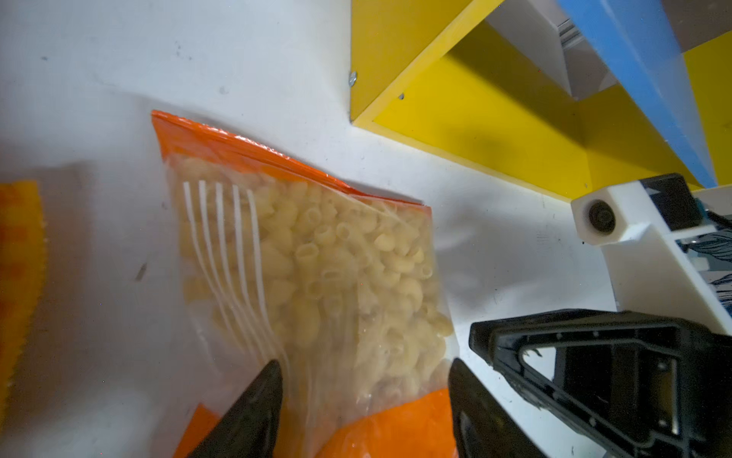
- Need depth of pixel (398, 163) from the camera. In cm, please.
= 22.7
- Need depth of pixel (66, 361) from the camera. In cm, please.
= 10.7
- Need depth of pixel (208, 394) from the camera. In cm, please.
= 13.1
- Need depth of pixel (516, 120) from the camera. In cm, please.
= 34.3
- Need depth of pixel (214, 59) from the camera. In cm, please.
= 15.6
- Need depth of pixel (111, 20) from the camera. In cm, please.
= 13.2
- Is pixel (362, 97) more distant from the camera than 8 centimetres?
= Yes
